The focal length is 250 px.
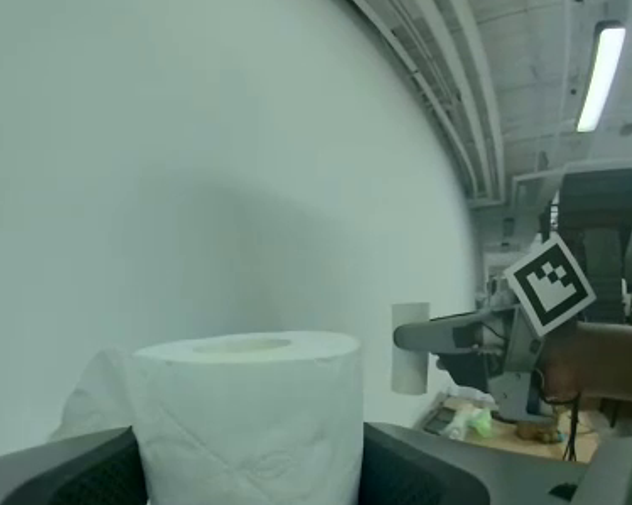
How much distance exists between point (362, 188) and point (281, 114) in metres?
0.37

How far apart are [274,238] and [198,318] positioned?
215 millimetres

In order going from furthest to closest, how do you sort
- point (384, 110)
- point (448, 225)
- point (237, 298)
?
point (448, 225) → point (384, 110) → point (237, 298)

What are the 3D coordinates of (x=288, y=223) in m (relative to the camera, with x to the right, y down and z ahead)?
(-0.054, -0.058, 0.518)

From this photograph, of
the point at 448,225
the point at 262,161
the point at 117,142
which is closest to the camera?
the point at 117,142

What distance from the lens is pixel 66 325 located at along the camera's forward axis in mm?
176

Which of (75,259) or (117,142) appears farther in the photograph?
(117,142)

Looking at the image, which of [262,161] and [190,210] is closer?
[190,210]

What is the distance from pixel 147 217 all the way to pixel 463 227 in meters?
3.13

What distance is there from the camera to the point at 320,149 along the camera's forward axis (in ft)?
2.21

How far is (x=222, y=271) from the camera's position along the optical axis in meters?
0.37

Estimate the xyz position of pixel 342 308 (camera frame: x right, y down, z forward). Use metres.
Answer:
(0.070, 0.140, 0.651)

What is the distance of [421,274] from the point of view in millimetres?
1274

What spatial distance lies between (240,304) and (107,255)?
0.21m

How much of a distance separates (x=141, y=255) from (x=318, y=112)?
24.64 inches

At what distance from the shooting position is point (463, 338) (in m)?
0.23

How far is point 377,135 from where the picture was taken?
105.3 centimetres

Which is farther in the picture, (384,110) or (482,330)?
(384,110)

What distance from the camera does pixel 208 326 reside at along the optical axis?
32.7cm

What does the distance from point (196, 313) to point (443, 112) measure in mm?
2363

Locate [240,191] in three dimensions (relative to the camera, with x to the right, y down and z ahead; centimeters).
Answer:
(-12.3, -10.6, 42.4)

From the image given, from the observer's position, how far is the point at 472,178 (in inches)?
127.26

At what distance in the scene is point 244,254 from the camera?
0.41 metres
